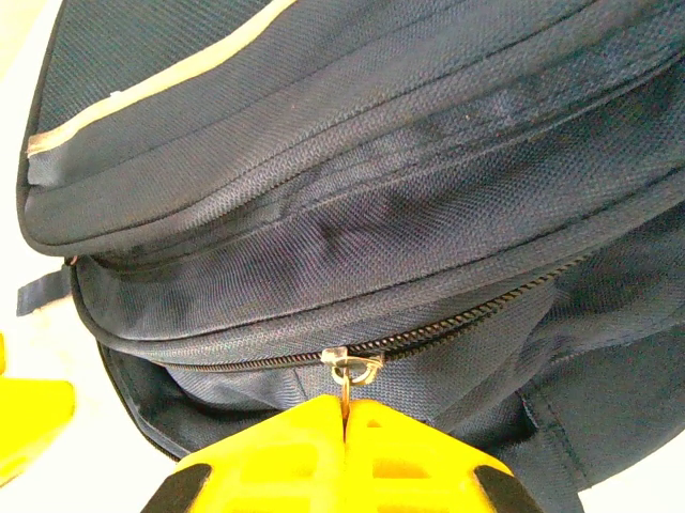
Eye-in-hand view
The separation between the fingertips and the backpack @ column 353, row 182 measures 55 mm.
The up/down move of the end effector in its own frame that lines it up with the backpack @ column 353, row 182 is 47 mm up.
